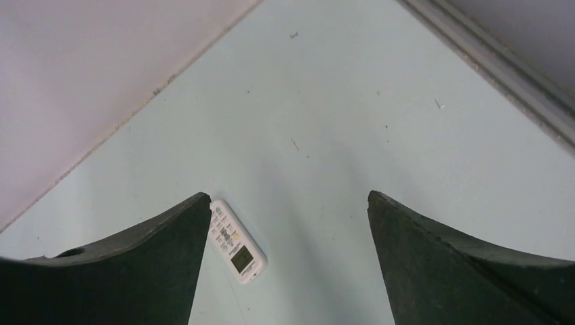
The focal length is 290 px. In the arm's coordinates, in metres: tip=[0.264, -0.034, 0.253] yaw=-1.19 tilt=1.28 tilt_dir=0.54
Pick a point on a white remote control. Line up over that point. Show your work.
White remote control: pixel (232, 240)
Spot straight below the gripper: (382, 239)
Gap right in the image: about -0.218 m
Gap up in the image: about 0.007 m
Image right, in the arm's axes = (cos(yaw), sin(yaw)) = (cos(-1.19), sin(-1.19)) = (0.372, -0.928)
Image up, in the arm's axes = (-sin(yaw), cos(yaw)) = (0.928, 0.372)
Move = gap right * image right + gap up * image up = -0.218 * (0.372, -0.928) + 0.007 * (0.928, 0.372) = (-0.075, 0.205) m
Goal = tip + move = (0.264, -0.034) + (-0.075, 0.205) = (0.189, 0.171) m
Length of the move = sqrt((-0.075)^2 + 0.205^2) = 0.218 m
Already lined up (within 0.02 m)? 0.218 >= 0.02, so no
